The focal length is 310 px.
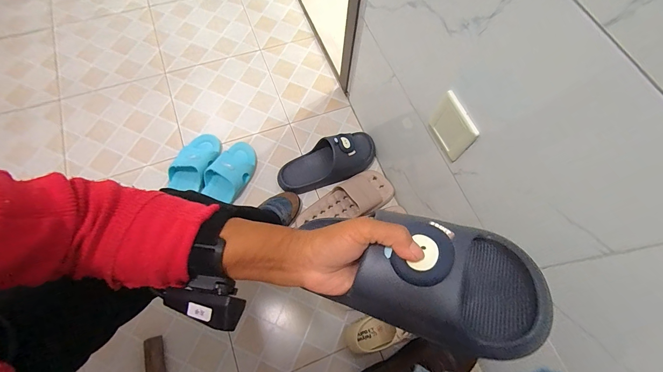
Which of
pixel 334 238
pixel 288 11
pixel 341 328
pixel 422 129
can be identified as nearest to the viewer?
pixel 334 238

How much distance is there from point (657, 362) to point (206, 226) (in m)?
0.485

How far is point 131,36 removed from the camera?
1086 mm

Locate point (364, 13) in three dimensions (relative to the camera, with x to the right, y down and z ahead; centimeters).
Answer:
(7.4, -39.4, 70.0)

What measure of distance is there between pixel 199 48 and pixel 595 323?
1.197 meters

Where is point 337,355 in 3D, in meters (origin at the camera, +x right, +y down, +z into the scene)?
(0.014, 0.383, 0.690)

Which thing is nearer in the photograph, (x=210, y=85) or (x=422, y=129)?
(x=422, y=129)

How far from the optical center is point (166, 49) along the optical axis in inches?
41.28

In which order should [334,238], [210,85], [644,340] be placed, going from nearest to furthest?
[334,238]
[644,340]
[210,85]

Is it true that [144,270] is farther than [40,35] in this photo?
No

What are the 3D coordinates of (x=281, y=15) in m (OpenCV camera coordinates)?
(-0.178, -0.609, 1.095)

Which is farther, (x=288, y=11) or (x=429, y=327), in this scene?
(x=288, y=11)

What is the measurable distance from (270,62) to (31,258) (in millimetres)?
919

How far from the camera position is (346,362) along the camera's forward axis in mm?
684

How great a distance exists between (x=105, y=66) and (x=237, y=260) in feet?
3.678

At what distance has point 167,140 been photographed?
2.949 feet

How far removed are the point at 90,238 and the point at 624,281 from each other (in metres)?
0.571

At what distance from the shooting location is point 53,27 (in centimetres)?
112.7

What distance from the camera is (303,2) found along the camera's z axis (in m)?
1.130

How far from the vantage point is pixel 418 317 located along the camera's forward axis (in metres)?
0.264

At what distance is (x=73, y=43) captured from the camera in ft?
3.546

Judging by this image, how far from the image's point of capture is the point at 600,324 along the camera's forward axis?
368 millimetres

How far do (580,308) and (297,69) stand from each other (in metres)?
0.929
